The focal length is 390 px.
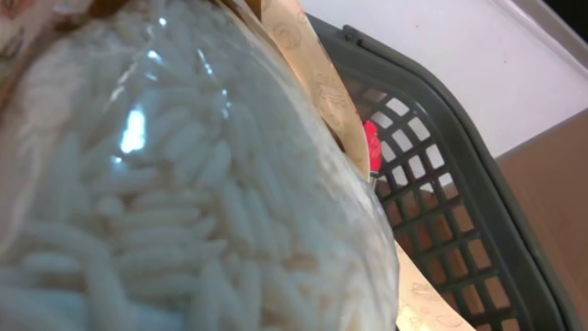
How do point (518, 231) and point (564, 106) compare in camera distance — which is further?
point (564, 106)

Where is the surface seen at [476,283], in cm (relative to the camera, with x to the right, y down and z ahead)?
(16.4, 10.6, 36.6)

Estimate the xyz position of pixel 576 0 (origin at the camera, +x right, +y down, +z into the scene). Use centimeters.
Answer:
(36.6, -21.4, 51.5)

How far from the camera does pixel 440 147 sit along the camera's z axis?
410 mm

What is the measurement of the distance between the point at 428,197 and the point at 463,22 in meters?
0.21

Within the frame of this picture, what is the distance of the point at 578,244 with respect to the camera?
0.67m

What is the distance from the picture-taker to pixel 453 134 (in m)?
0.40

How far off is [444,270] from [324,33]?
0.824ft

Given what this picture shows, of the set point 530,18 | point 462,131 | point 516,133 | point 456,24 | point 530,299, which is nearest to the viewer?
point 530,299

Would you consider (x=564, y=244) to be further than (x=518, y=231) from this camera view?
Yes

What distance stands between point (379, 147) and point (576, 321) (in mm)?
223

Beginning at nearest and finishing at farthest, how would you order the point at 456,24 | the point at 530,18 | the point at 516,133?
the point at 456,24 < the point at 530,18 < the point at 516,133

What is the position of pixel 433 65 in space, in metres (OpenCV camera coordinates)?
(0.181, -0.131, 0.515)

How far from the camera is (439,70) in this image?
52.8 cm

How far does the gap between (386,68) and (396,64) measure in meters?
0.01

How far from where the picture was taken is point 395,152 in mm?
448

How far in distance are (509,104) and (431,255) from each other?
14.59 inches

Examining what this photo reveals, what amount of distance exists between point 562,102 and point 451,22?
34.2cm

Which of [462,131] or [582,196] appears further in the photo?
[582,196]

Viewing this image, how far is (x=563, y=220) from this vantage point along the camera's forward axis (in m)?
0.69

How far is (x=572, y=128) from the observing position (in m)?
0.70

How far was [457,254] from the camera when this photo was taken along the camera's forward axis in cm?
38.3

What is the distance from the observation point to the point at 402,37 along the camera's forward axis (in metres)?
0.46
